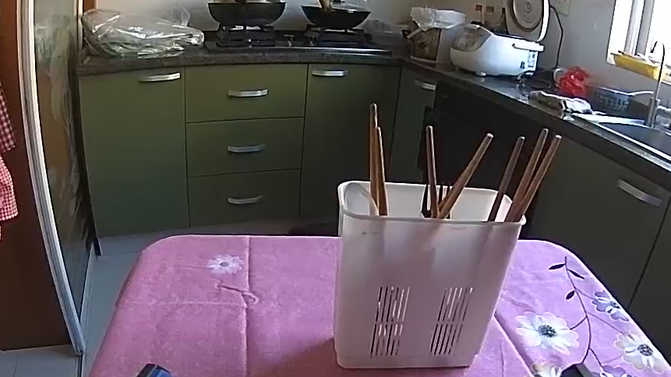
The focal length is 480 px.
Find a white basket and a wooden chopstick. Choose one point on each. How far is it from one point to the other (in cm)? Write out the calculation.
White basket: at (418, 283), depth ~ 37.8 cm
Wooden chopstick: at (448, 202), depth ~ 34.7 cm
Difference in the image plane ~ 6.4 cm
Depth difference = 37.8 - 34.7 = 3.1 cm
Distance = sqrt(difference in the image plane**2 + depth difference**2) = sqrt(6.4**2 + 3.1**2) = 7.1 cm
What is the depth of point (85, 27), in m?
1.41
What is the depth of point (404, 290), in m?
0.38
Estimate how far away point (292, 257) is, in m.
0.58
